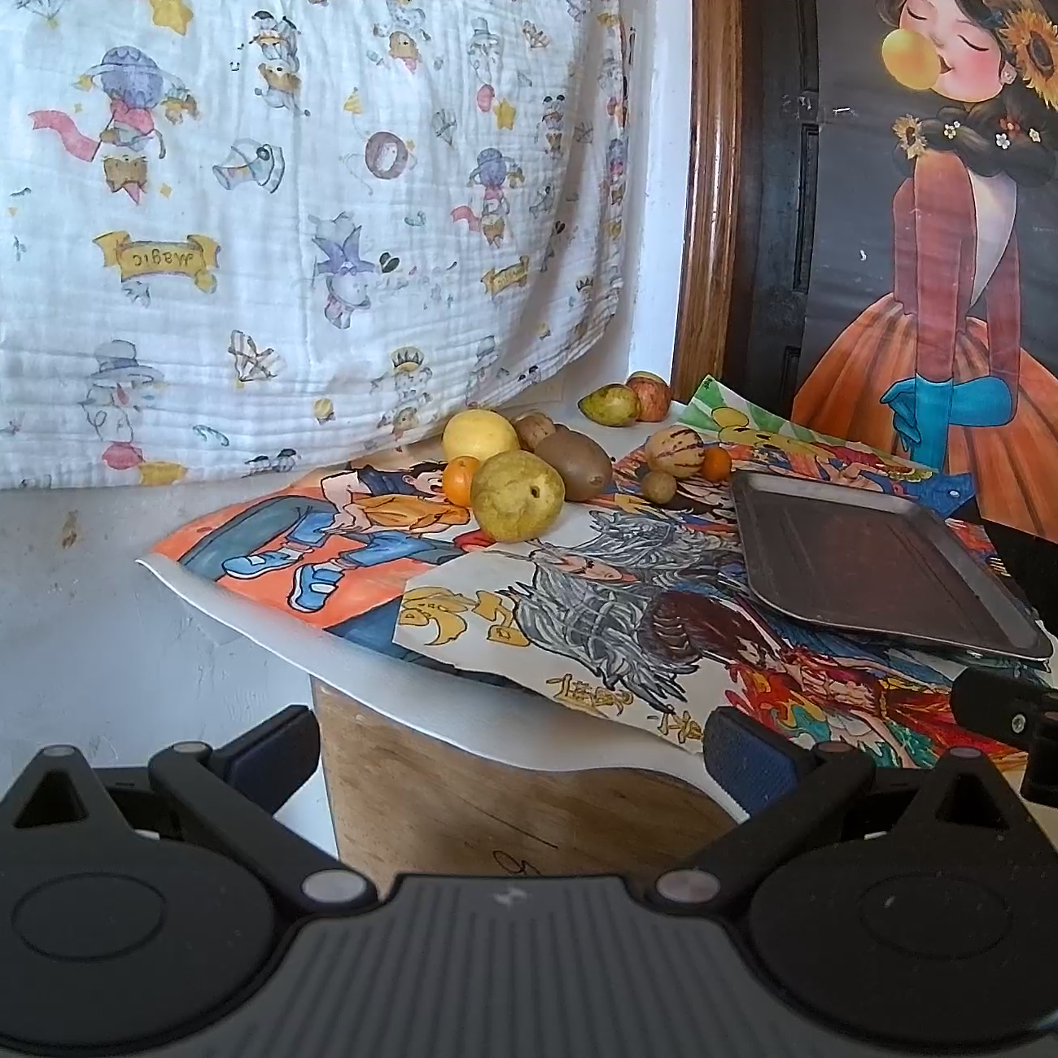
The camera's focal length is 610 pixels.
Say the depth of the yellow fruit located at (517, 494).
A) 330 millimetres
B) 180 millimetres
C) 607 millimetres
D) 98 millimetres
A
How wide is the yellow fruit located at (517, 494) where the fingers would close on it?
A) 20 millimetres
B) 53 millimetres
C) 32 millimetres
D) 12 millimetres
B
Which has the larger depth value, the girl or the dark metal tray?
A) the girl
B) the dark metal tray
A
